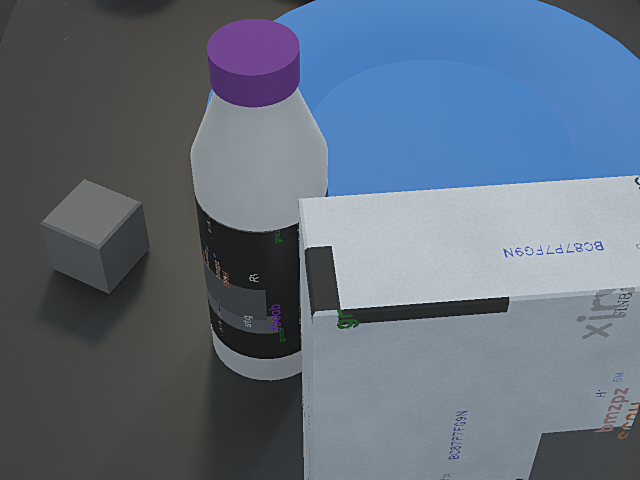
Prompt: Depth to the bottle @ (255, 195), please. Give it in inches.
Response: 13.8 inches.

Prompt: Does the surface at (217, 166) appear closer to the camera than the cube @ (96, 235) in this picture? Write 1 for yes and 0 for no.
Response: 1

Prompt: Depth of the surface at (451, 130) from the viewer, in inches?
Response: 20.8 inches.

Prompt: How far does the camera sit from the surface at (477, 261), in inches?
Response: 9.8 inches.

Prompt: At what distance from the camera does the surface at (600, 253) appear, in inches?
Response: 9.8 inches.

